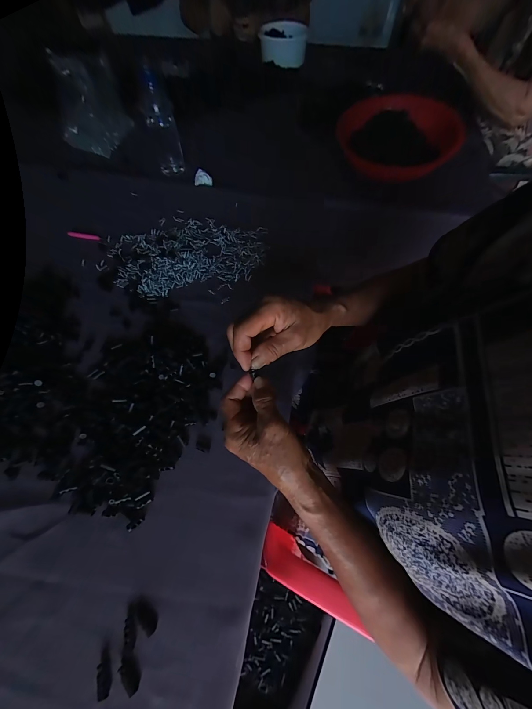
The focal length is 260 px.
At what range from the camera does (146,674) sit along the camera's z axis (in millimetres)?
250

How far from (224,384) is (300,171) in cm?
70.7

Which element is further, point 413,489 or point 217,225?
point 217,225

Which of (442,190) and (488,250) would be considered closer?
(488,250)

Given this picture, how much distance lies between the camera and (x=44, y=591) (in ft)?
0.905

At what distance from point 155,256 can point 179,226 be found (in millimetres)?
93

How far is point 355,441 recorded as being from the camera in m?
0.286

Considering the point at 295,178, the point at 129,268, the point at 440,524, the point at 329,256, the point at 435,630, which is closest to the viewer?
the point at 440,524

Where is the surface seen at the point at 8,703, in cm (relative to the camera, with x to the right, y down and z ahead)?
(-23.7, 32.1, 24.2)

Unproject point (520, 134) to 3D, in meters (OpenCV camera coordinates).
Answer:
(0.602, -0.521, 0.623)

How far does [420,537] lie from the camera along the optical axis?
18.5 centimetres

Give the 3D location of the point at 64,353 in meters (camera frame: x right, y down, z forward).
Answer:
(-0.298, -0.002, 0.389)

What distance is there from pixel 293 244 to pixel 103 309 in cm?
40.0

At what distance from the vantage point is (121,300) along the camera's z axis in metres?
0.438

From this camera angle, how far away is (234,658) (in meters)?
0.260

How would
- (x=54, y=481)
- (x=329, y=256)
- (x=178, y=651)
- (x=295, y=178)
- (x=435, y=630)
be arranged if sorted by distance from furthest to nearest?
(x=295, y=178) > (x=329, y=256) > (x=54, y=481) > (x=178, y=651) > (x=435, y=630)

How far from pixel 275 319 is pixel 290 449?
0.123 m

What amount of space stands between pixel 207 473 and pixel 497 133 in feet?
3.256

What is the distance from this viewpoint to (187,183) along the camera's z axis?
1.893ft

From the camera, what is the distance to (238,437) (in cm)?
24.6

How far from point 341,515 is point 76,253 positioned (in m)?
0.586

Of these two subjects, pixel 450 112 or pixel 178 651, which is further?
pixel 450 112

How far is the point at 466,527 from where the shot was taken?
16.0 centimetres
